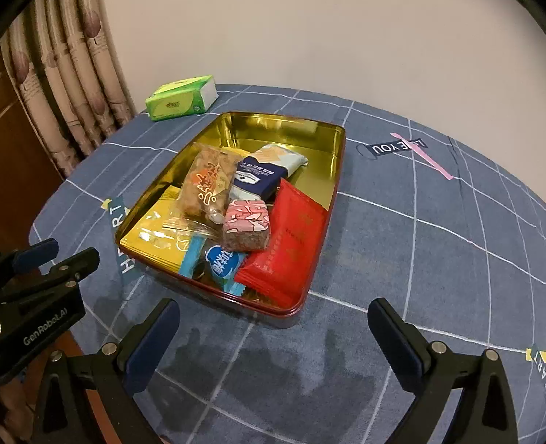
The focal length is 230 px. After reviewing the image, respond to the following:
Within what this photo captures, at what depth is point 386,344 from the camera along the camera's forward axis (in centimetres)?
7.8

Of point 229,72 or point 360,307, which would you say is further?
point 229,72

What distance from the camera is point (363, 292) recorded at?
18.2cm

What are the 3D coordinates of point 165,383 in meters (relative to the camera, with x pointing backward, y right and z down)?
(-0.137, -0.091, 0.134)

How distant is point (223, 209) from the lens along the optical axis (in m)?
0.18

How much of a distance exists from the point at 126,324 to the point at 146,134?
37.1cm

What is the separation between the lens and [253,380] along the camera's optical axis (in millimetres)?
142

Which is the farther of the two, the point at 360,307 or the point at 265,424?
the point at 360,307

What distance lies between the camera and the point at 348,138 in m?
0.33

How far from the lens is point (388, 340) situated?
0.08 meters

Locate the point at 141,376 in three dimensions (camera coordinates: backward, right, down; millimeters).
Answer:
(-57, -49, 56)

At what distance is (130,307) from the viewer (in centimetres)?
17.8

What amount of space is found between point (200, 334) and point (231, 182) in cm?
13.7

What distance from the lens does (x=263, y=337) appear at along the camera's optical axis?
6.44 inches

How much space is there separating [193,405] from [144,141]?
42.7 cm

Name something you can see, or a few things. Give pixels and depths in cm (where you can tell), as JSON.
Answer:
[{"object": "green tissue pack", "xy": [181, 97], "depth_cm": 37.2}, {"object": "white wall", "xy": [311, 34]}, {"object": "navy pack", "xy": [258, 176], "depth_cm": 22.5}, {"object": "light blue pack", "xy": [221, 266], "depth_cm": 15.2}, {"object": "pink wrapped block", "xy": [247, 226], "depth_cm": 15.1}, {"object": "gold-lined red tin", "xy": [275, 124], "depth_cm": 29.2}]

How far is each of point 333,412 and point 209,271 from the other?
14.8 centimetres

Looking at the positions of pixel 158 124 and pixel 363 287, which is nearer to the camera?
pixel 363 287
